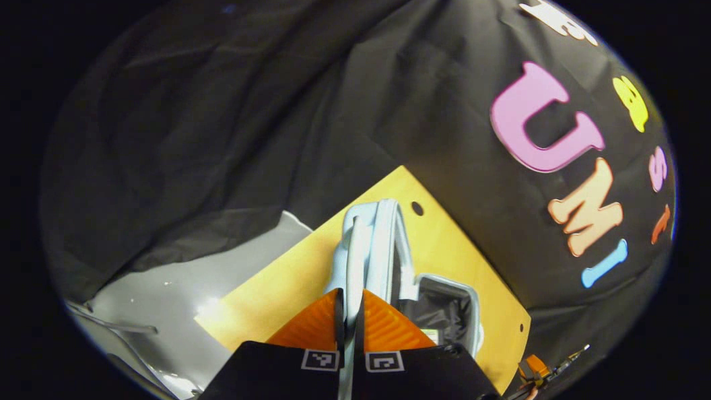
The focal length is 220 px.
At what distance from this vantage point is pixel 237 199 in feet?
2.291

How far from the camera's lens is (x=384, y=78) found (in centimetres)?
59.4

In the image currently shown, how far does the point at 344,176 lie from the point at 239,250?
2.091 ft

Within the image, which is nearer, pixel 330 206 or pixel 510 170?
pixel 510 170

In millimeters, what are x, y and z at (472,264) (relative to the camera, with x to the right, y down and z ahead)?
(406, 253, 637)

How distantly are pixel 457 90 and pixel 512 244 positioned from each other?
626mm

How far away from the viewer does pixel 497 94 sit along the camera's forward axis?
0.446 m

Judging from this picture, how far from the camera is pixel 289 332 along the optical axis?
8.1 cm

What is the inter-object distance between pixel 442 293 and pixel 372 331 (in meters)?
0.433

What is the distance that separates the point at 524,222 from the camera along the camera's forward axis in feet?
1.868

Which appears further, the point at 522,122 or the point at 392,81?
the point at 392,81

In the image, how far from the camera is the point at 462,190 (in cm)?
66.9

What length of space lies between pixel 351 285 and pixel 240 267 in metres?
0.959

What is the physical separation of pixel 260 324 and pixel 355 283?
21.9 cm

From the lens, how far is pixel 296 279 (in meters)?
0.307

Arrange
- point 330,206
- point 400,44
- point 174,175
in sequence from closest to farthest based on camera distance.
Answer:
point 174,175, point 400,44, point 330,206

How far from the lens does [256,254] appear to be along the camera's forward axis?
36.90 inches

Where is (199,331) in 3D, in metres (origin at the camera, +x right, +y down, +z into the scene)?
(-0.685, 0.648, 0.580)

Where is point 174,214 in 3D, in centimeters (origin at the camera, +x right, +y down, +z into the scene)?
(-55.8, 4.5, 48.8)

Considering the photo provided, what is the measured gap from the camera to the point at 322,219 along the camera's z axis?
1083 millimetres

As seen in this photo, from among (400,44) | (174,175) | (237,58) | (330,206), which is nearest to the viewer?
(237,58)

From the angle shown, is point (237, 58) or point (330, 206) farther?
point (330, 206)

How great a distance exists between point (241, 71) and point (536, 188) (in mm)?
864
